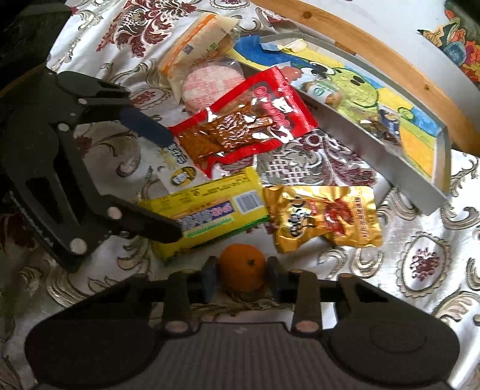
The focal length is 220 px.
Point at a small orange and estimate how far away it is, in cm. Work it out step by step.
Location: (242, 264)
Opposite edges: (242, 244), (242, 292)
Size in pixels = 292 - 244 = 48 px
True size ≈ 3.3 cm
Distance = focal length * true size / size in pixels = 220 * 3.3 / 48 = 15.1 cm
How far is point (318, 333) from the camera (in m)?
0.051
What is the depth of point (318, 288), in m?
0.083
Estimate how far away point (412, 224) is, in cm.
18.5
